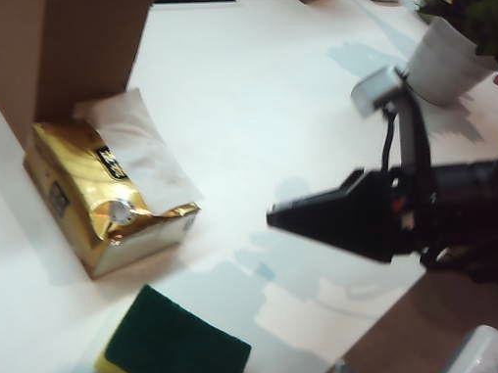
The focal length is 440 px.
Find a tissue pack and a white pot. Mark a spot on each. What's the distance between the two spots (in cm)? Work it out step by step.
Tissue pack: pixel (99, 209), depth ≈ 35.2 cm
White pot: pixel (445, 67), depth ≈ 82.3 cm
Gap across the image ≈ 58.7 cm
Depth gap = 82.3 − 35.2 = 47.1 cm
Total distance = √(gap across the image² + depth gap²) = √(58.7² + 47.1²) = 75.3 cm
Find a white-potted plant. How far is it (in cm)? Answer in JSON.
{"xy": [463, 47], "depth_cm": 78.3}
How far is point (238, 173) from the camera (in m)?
0.532
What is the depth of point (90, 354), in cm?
33.8
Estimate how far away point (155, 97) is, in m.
0.562
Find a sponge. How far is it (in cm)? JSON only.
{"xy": [162, 352], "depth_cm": 32.9}
